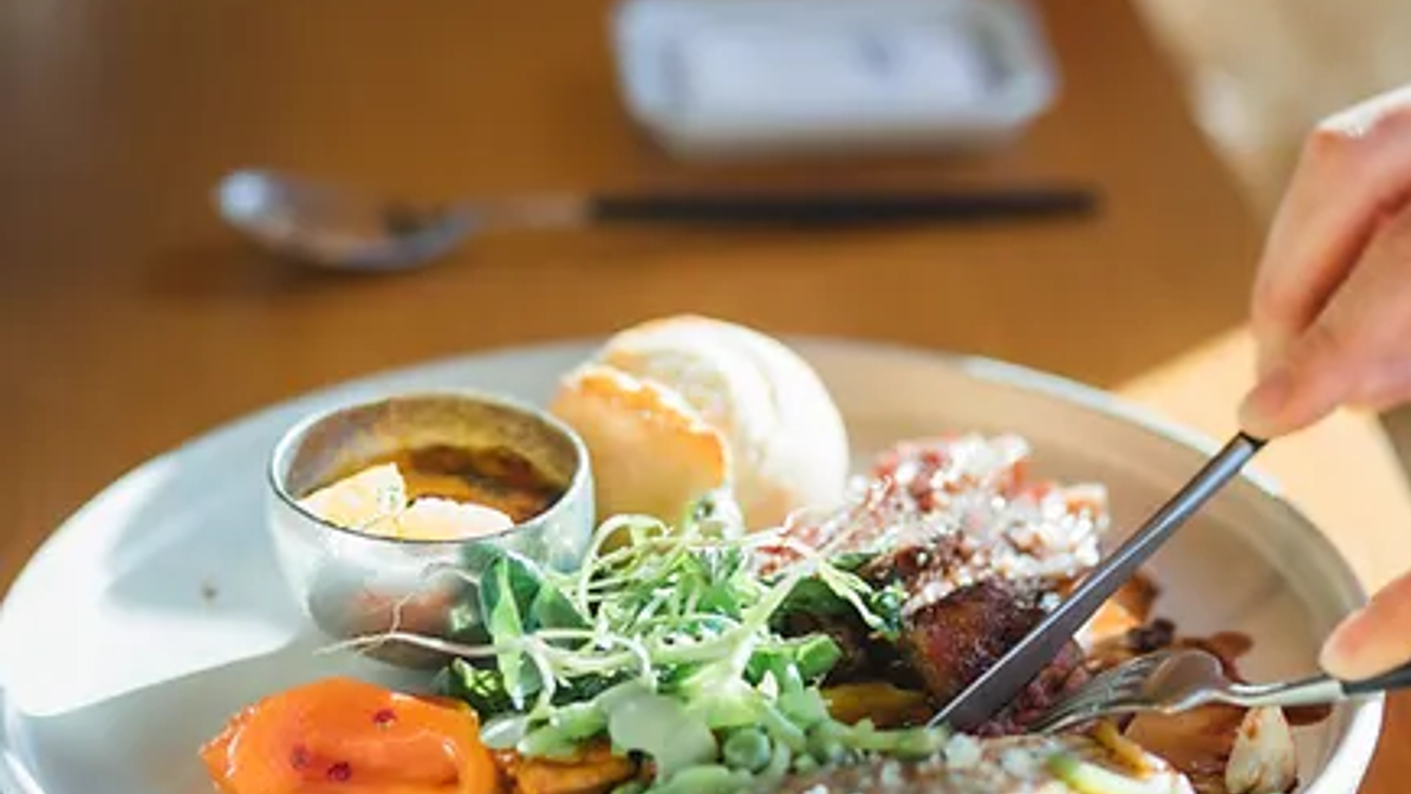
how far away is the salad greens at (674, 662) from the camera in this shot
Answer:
587 mm
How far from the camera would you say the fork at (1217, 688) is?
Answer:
598 mm
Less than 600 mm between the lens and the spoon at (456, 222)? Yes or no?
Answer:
No
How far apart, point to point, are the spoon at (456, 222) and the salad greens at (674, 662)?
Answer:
241 mm
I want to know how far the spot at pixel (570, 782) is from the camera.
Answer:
574 mm
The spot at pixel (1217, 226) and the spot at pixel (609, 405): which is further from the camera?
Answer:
The spot at pixel (1217, 226)
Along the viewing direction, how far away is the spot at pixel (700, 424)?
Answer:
642 mm
